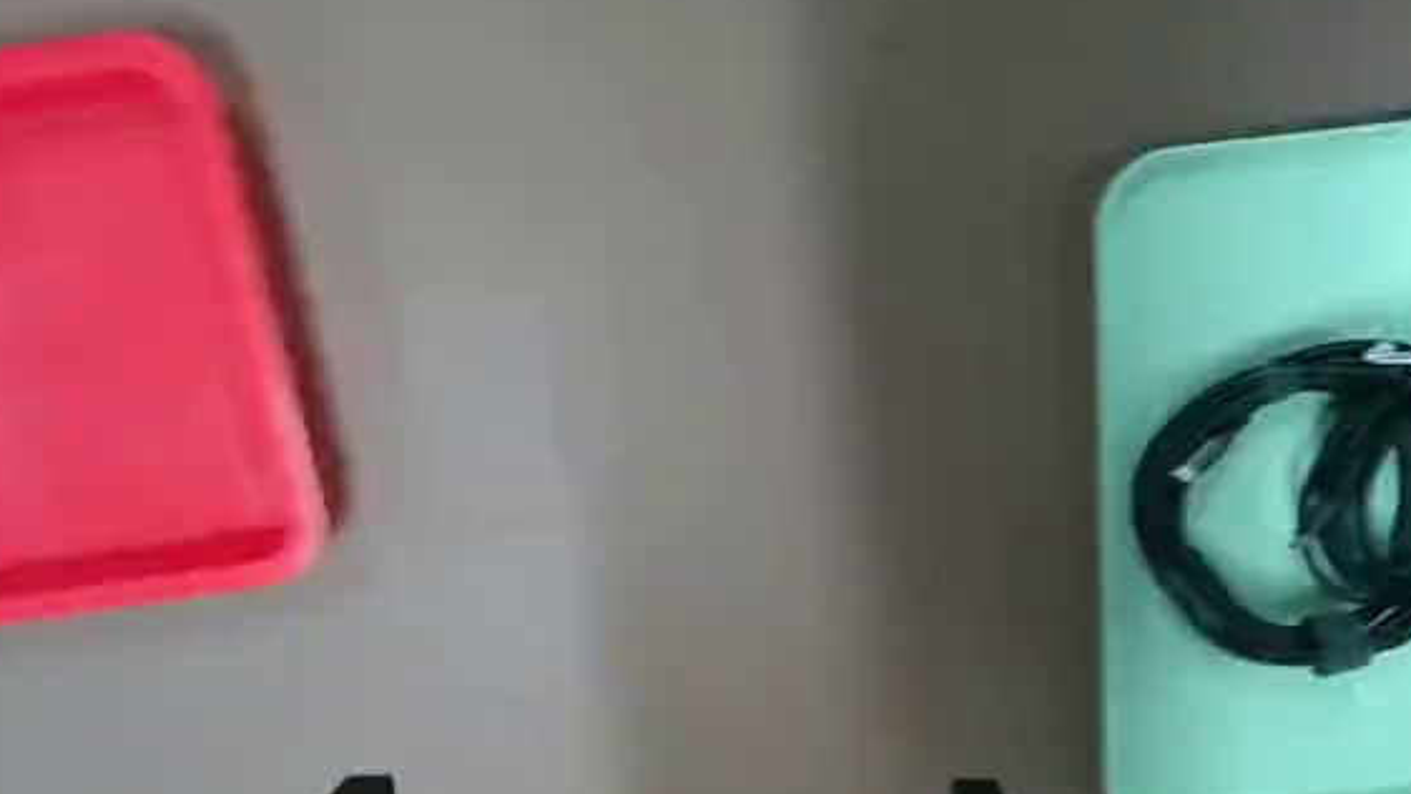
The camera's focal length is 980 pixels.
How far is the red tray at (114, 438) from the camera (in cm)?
46.3
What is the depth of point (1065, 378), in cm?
49.8
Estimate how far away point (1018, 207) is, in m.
0.475
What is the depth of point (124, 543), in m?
0.513
